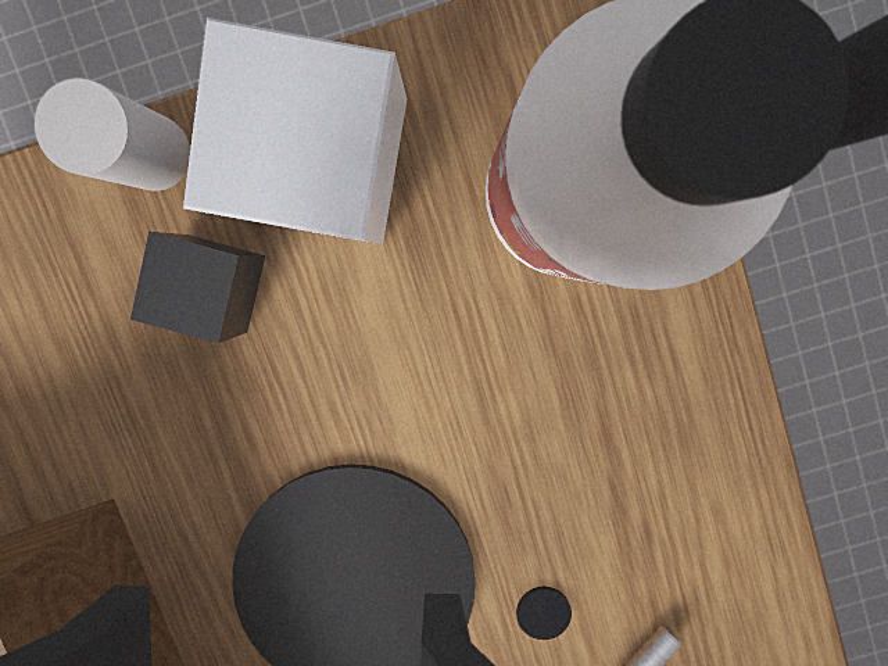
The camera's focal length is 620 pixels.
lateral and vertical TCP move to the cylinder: Left 6.0 cm, up 12.2 cm
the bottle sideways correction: Right 7.1 cm
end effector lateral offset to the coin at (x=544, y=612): Right 7.5 cm
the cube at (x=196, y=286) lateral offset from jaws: Left 4.3 cm
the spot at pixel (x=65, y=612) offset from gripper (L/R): Left 8.4 cm
